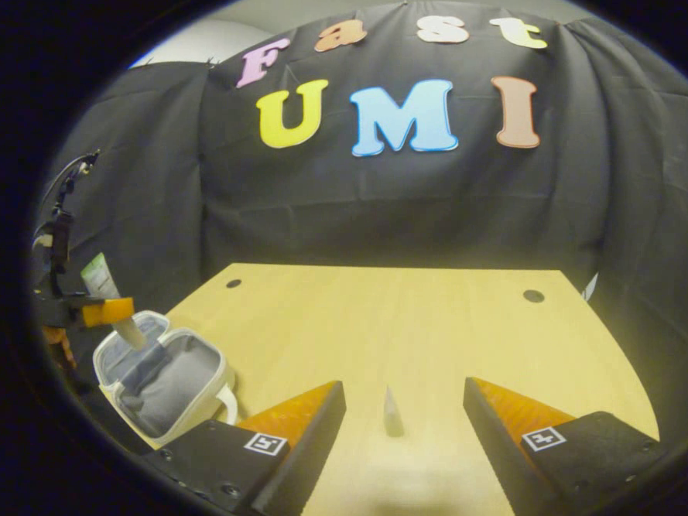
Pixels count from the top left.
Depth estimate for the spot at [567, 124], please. around 43.2cm
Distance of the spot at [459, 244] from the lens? around 70.8cm
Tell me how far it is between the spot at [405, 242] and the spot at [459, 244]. around 16.6cm
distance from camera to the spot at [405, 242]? around 76.5cm
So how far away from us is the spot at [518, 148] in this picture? around 54.1cm
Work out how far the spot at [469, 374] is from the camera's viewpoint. around 31.3cm
